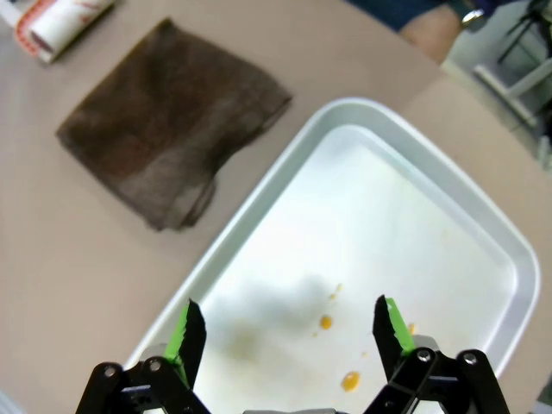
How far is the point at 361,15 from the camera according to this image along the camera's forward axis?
30.5 cm

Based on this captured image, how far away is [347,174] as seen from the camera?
268mm

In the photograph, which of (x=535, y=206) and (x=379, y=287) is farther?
(x=535, y=206)

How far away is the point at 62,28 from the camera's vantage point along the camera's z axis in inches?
8.97

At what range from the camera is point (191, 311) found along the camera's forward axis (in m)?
0.13

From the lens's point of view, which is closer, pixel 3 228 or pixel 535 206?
pixel 3 228

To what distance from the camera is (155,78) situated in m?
0.26

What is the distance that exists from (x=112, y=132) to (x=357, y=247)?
9.27 inches

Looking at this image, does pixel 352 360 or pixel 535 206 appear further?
pixel 535 206

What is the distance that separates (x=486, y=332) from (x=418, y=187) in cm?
17.0

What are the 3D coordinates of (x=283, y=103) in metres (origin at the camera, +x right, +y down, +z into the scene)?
(0.006, -0.093, 0.260)

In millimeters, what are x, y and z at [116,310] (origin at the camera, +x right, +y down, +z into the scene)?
(-135, 82, 236)

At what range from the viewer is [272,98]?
0.844ft

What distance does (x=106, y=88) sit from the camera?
0.25 meters

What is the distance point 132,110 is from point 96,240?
0.12 meters

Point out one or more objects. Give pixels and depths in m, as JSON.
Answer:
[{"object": "silver tray", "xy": [260, 203], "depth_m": 0.239}]

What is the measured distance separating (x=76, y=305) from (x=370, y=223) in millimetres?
270

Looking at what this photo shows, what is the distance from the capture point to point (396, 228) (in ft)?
0.87
